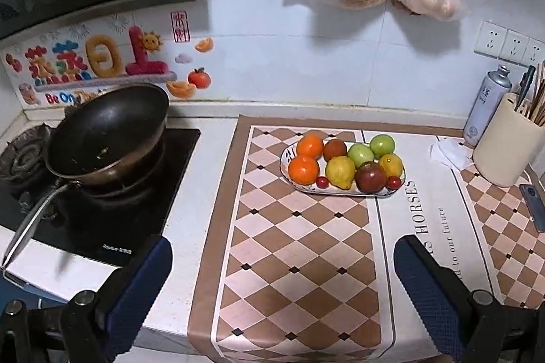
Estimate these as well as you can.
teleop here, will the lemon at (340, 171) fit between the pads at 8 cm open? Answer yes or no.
Yes
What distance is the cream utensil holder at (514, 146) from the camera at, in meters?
0.509
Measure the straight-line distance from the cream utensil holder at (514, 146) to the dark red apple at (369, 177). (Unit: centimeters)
38.0
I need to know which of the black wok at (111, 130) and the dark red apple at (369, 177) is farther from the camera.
black wok
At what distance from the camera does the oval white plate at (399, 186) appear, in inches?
21.7
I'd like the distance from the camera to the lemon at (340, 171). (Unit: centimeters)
55.4
